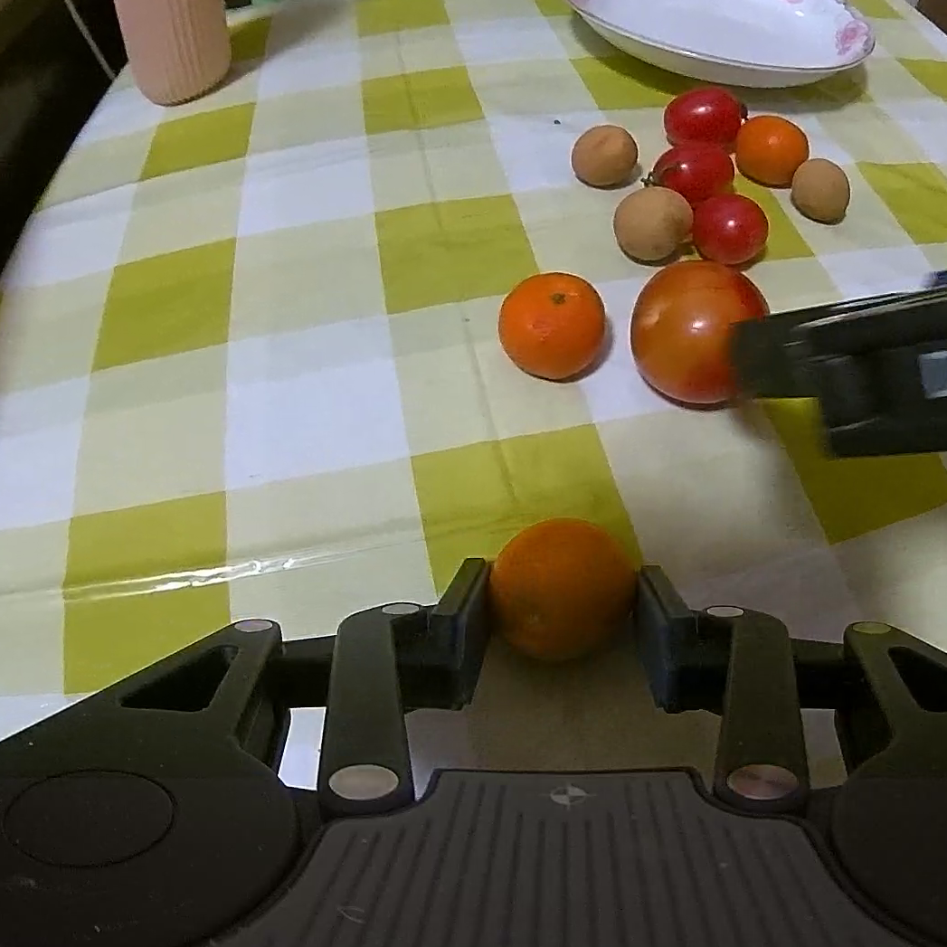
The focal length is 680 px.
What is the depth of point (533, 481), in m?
0.19
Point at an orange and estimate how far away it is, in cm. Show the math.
Location: (563, 590)
Edges: (542, 662), (578, 518)
Size in the image = sqrt((578 - 542)^2 + (662 - 518)^2) = 148 px
Physical size: about 3.3 cm
Distance = focal length * physical size / size in the image = 680 * 3.3 / 148 = 15.2 cm
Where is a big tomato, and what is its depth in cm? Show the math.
Location: (692, 332)
Edges: (667, 398), (717, 263)
Size in the image = sqrt((717 - 667)^2 + (398 - 263)^2) = 144 px
Physical size: about 4.3 cm
Distance = focal length * physical size / size in the image = 680 * 4.3 / 144 = 20.3 cm
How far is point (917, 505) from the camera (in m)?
0.20
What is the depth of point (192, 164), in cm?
26.4
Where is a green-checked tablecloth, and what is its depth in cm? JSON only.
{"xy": [298, 395], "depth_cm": 20.1}
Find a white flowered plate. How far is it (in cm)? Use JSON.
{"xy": [714, 20], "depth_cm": 35.6}
